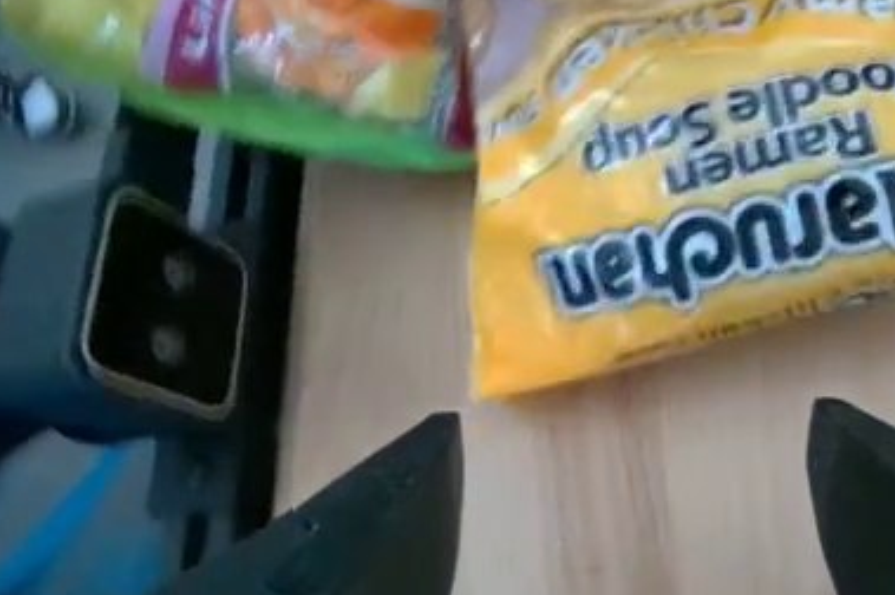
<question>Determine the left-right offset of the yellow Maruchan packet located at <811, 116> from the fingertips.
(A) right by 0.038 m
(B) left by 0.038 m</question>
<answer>A</answer>
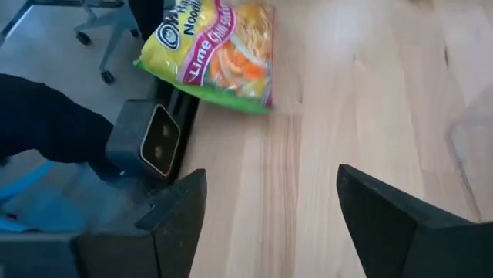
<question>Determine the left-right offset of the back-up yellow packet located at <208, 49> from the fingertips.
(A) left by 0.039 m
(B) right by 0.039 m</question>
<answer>A</answer>
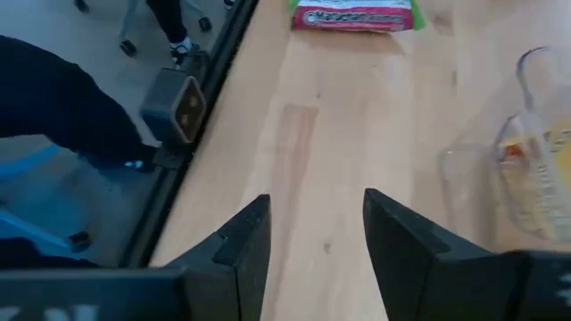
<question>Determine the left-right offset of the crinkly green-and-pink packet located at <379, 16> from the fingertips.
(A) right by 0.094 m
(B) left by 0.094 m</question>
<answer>A</answer>
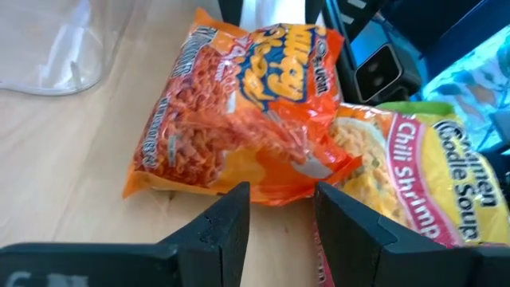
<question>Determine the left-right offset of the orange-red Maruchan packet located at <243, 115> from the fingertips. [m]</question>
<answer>Left by 0.017 m.</answer>
